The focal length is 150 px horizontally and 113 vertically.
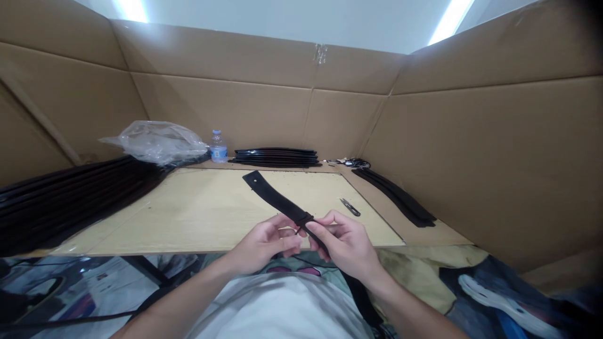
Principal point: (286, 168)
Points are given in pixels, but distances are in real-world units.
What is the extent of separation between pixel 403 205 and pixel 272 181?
1.510 feet

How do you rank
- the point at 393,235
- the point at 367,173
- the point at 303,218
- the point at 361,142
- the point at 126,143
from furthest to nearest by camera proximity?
the point at 361,142 → the point at 367,173 → the point at 126,143 → the point at 393,235 → the point at 303,218

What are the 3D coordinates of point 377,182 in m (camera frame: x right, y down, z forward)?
(0.391, 0.079, 0.638)

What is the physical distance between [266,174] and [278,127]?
0.318 meters

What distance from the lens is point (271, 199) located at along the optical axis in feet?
0.720

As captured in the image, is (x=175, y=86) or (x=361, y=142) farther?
(x=361, y=142)

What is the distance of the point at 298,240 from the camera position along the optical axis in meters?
0.211

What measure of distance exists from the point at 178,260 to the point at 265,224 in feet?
3.429

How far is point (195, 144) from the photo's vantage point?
57.6cm

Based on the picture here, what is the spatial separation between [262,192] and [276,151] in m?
0.556

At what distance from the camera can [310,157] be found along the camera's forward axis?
0.779 m

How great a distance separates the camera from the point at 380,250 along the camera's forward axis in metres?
0.569

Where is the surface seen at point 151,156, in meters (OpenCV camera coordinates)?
(-0.469, -0.058, 0.518)

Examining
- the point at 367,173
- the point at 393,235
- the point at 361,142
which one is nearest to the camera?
the point at 393,235

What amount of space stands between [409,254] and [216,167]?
2.700ft

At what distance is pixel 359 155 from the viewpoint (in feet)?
2.790

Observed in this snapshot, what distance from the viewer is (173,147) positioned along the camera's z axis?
23.72 inches

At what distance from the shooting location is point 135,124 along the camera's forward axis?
473 mm

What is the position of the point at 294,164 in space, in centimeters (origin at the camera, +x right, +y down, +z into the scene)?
(4.3, -3.1, 74.9)

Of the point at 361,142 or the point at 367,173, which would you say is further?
the point at 361,142

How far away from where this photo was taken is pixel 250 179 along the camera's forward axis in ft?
0.709

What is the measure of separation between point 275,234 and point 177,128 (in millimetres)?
582

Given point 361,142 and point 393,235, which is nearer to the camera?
point 393,235
